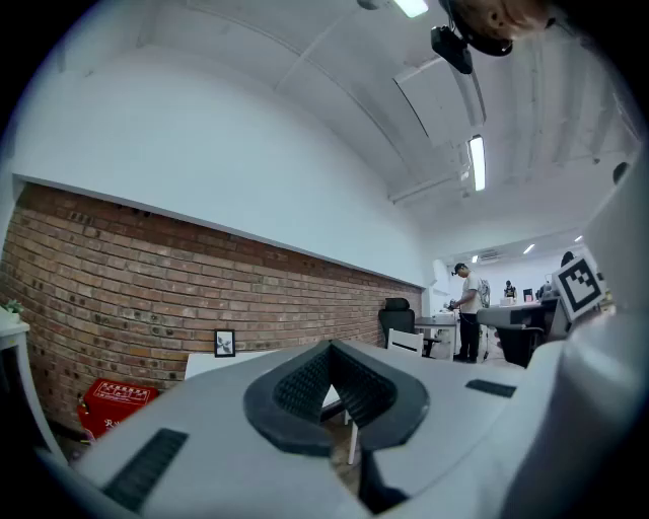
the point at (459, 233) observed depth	9.2 ft
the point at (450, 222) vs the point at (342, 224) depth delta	5.4 ft
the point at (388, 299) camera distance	6.0 ft
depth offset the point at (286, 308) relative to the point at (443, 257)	-6.7 ft
